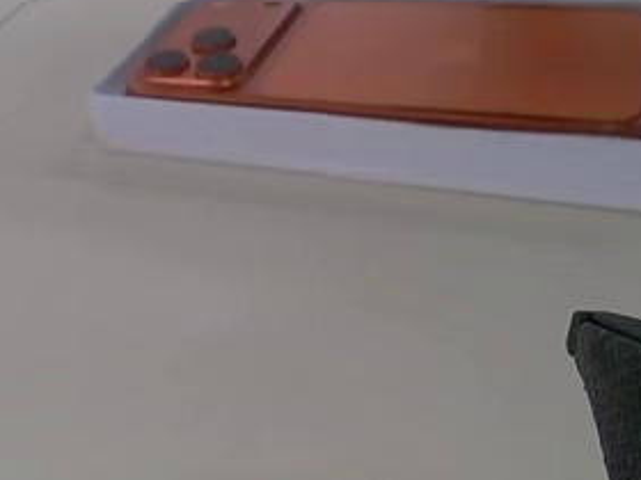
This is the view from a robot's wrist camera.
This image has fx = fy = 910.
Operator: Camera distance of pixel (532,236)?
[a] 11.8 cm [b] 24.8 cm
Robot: b
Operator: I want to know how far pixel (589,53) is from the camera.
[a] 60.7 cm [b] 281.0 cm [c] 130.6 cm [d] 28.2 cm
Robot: d
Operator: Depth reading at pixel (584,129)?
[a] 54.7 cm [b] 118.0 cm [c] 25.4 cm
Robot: c
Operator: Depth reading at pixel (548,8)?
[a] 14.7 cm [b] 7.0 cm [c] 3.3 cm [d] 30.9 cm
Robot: d
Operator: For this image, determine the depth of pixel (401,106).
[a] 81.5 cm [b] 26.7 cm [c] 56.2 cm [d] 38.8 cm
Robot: b
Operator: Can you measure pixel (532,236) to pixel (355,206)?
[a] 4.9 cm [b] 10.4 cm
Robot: a
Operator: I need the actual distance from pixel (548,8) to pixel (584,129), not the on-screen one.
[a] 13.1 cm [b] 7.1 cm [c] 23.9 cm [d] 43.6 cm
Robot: b
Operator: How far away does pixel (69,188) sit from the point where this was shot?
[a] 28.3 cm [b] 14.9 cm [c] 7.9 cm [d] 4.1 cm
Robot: a
